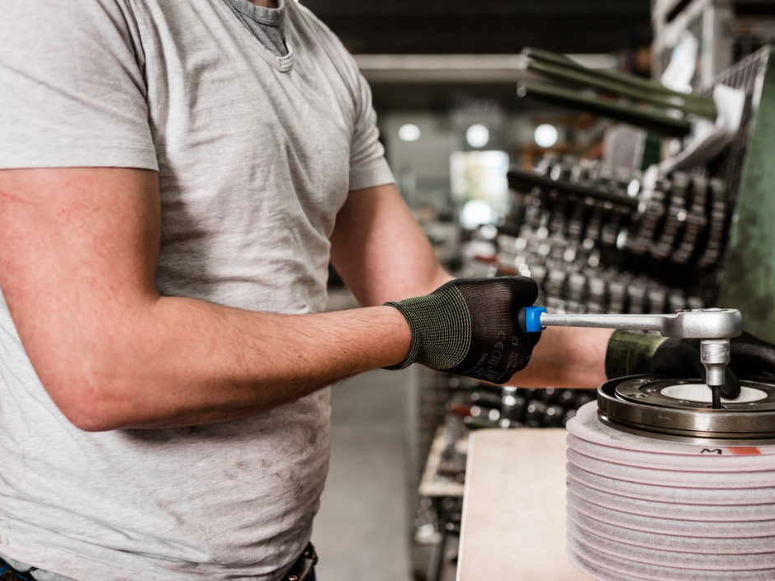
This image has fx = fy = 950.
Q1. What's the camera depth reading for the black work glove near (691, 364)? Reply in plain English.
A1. I'd estimate 94.6 cm.

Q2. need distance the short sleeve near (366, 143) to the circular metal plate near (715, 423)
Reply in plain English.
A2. I get 58.1 cm.

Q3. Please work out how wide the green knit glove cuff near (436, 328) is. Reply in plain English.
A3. It measures about 8.3 cm.

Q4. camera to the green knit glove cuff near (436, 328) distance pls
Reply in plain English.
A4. The depth is 87.4 cm.

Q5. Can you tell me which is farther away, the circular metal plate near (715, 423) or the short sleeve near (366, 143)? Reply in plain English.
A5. The short sleeve is the farther one.

